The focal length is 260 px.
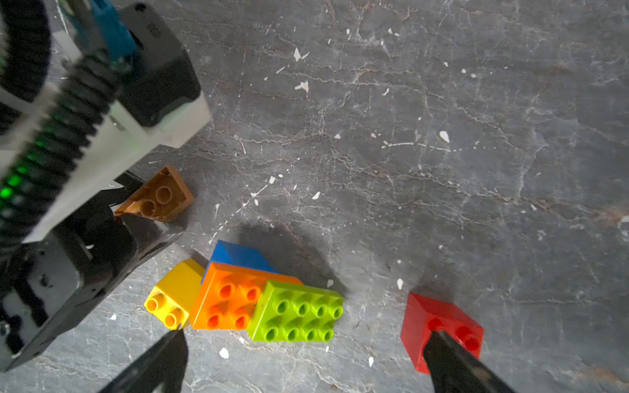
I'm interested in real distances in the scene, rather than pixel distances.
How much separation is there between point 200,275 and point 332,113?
152 mm

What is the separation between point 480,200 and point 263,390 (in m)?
0.206

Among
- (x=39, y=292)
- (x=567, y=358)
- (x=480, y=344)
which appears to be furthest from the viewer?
(x=567, y=358)

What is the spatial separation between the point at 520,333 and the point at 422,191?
0.364ft

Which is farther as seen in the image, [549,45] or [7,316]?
[549,45]

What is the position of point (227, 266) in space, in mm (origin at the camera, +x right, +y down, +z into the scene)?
(-49, 37, 144)

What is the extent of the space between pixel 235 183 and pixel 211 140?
39mm

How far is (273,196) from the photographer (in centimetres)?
20.0

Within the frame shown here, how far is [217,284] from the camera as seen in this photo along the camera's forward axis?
0.134 metres

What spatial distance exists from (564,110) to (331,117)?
0.162 meters

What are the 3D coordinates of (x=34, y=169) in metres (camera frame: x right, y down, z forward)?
(-0.075, -0.007, 0.068)

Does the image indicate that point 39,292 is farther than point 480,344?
No

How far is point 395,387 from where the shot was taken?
0.184 m

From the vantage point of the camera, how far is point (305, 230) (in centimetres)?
19.6

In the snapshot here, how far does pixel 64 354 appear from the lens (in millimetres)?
212

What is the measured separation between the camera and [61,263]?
107 millimetres

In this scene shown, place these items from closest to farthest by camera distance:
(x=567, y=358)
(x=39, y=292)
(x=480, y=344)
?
1. (x=39, y=292)
2. (x=480, y=344)
3. (x=567, y=358)

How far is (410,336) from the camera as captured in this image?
16.7 cm

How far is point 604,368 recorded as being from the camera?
172mm

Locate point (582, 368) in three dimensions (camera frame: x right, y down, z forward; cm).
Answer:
(17.8, 10.6, 17.3)

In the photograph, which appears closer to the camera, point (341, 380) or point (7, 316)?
point (7, 316)

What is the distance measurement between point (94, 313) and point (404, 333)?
24.8 centimetres

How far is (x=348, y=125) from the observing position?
19.6 centimetres
